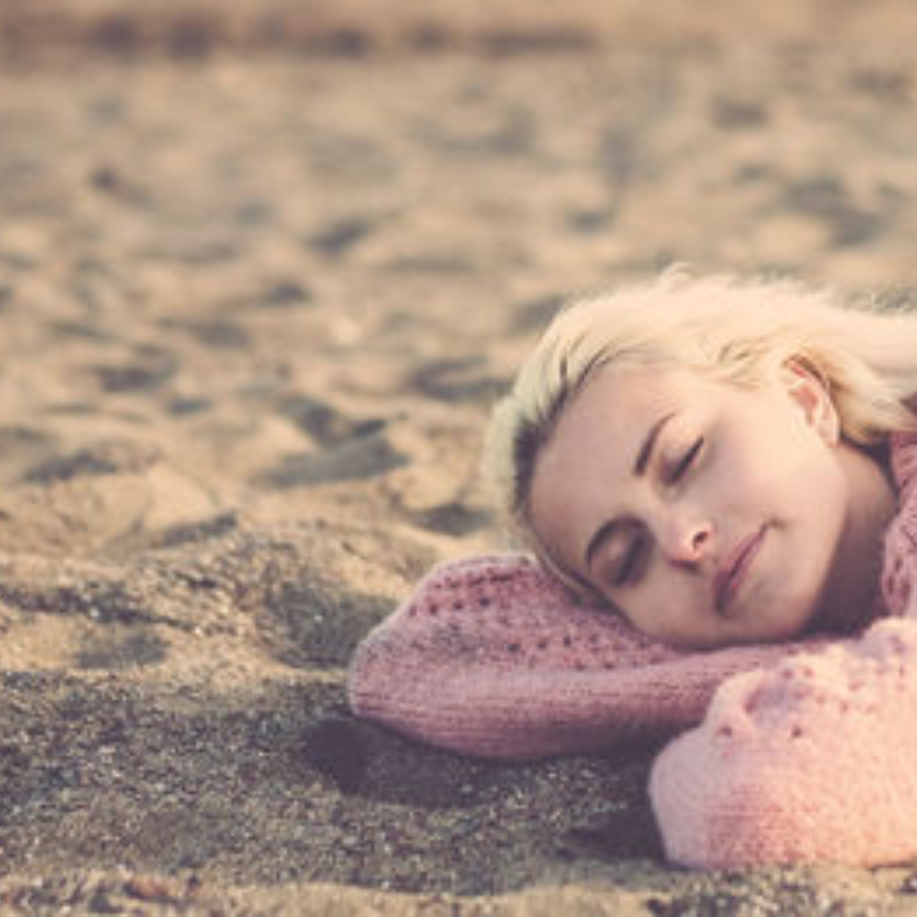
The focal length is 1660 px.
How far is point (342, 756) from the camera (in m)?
2.36
